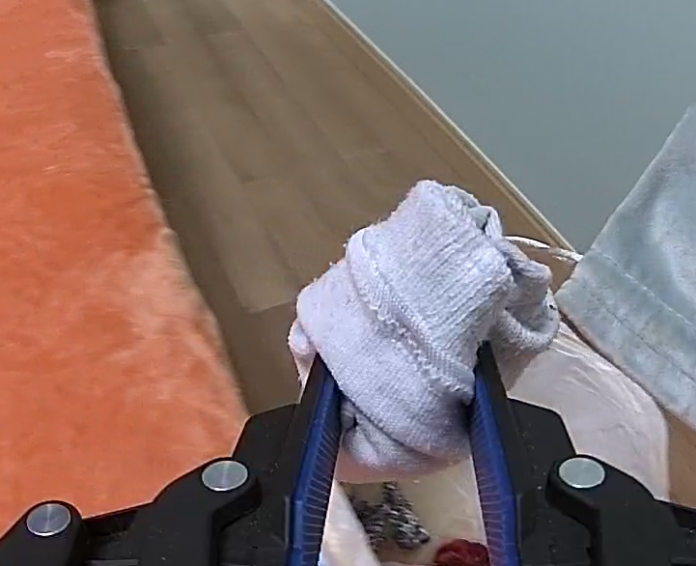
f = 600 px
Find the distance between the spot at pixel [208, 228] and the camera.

about 111.7 cm

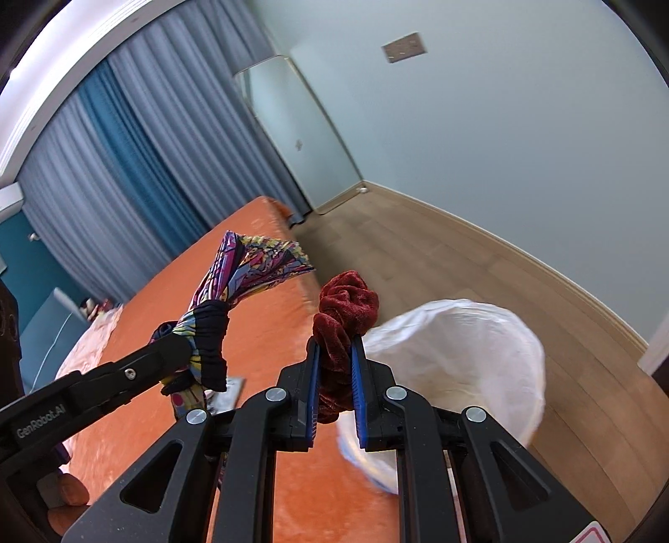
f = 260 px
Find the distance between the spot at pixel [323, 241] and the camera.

about 179.1 cm

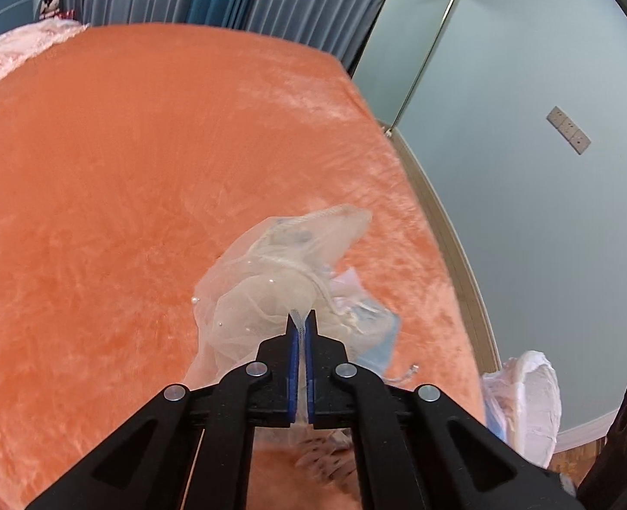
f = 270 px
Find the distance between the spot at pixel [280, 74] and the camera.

about 63.9 cm

